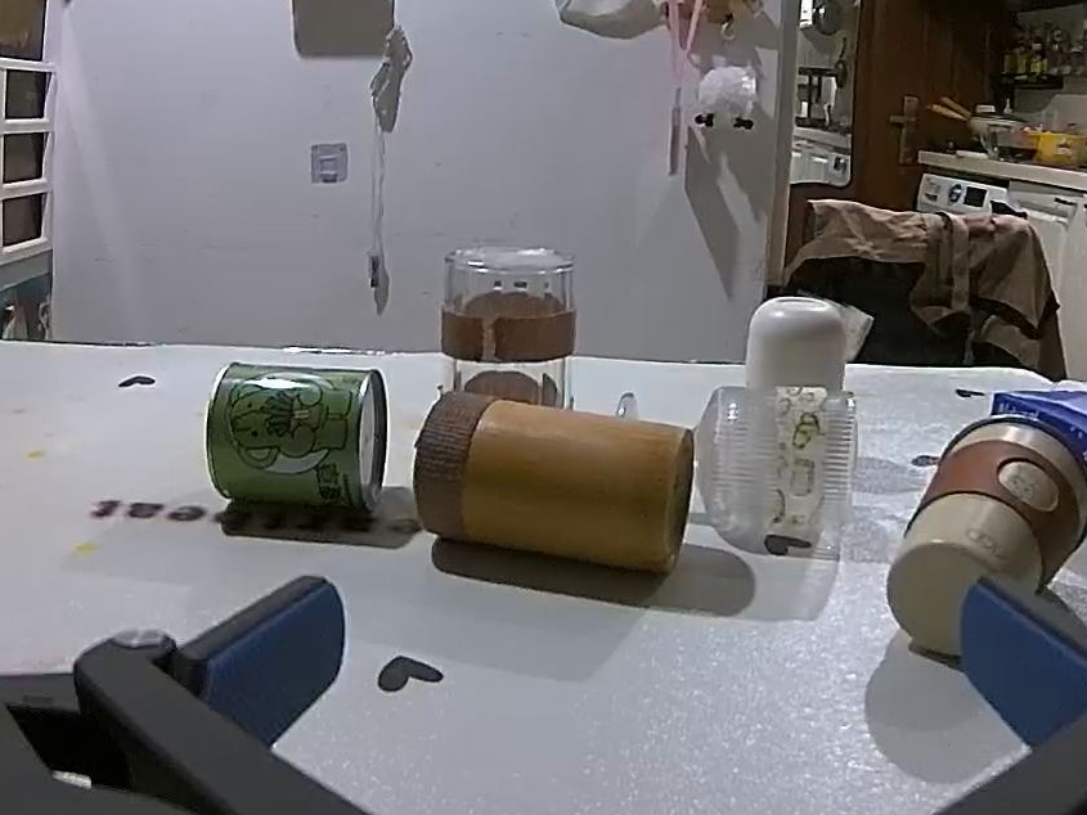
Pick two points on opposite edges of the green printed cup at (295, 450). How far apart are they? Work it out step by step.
Actual span ≈ 7.0 cm
Opposite edges: (293, 508), (299, 366)
Apparent span = √((299 - 293)² + (508 - 366)²) = 142 px
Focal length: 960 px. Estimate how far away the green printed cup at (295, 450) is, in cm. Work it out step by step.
Depth = focal length · actual span / apparent span = 960 · 7.0 / 142 = 47.3 cm
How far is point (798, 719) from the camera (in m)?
0.32
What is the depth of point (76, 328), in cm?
128.0
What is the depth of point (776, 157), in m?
1.36
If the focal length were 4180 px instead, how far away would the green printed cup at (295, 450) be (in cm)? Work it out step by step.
Depth = focal length · actual span / apparent span = 4180 · 7.0 / 142 = 206.1 cm
